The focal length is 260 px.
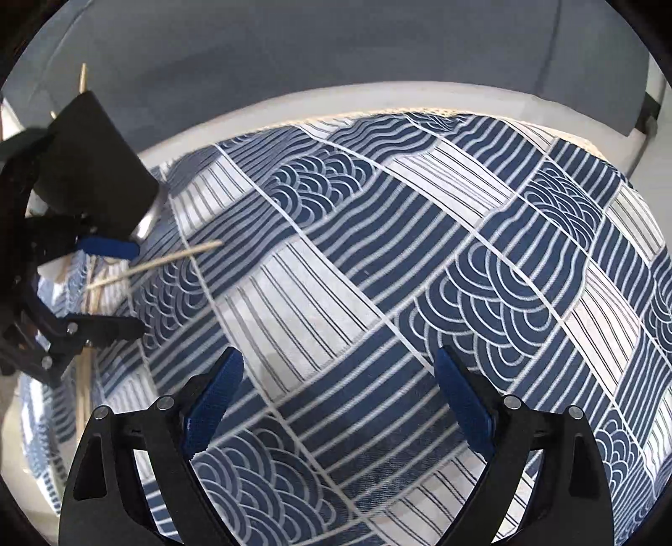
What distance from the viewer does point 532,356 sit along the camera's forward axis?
0.329ft

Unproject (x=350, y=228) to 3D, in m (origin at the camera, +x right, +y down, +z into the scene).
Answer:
(0.009, -0.031, 0.155)

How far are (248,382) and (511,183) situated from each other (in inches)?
8.48

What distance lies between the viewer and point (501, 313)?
114mm

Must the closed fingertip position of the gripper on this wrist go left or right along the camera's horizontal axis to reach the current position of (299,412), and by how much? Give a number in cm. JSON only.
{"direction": "left", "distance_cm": 1.8}

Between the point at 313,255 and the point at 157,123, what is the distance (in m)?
0.353

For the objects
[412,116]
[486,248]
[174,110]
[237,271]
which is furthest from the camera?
[174,110]

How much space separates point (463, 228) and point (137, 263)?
0.863ft

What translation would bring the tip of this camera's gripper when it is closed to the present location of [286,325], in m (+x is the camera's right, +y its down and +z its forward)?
(-0.027, -0.012, 0.006)

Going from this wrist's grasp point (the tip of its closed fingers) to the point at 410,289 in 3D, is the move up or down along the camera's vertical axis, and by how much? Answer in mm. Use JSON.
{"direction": "up", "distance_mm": 32}

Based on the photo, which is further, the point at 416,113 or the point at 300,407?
the point at 416,113

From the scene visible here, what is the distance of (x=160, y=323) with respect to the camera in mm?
153

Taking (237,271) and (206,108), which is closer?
(237,271)

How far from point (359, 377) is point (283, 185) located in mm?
146

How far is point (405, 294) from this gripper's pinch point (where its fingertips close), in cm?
4.5

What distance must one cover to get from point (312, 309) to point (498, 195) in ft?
0.473

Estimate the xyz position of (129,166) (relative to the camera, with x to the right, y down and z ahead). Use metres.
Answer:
(-0.195, -0.107, 0.169)

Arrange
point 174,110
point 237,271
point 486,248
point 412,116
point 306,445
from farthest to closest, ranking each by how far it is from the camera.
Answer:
point 174,110 → point 412,116 → point 237,271 → point 486,248 → point 306,445

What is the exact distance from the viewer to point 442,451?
92mm

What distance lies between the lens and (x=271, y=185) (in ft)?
0.619

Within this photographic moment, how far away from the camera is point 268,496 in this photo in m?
0.094

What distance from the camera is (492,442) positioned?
5.7 centimetres

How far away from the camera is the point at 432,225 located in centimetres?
14.4

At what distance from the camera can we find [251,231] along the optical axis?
0.562 ft

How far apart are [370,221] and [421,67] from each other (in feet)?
0.730

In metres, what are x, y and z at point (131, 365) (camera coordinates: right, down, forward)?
(-0.152, 0.064, 0.142)

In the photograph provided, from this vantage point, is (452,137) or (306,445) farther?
(452,137)
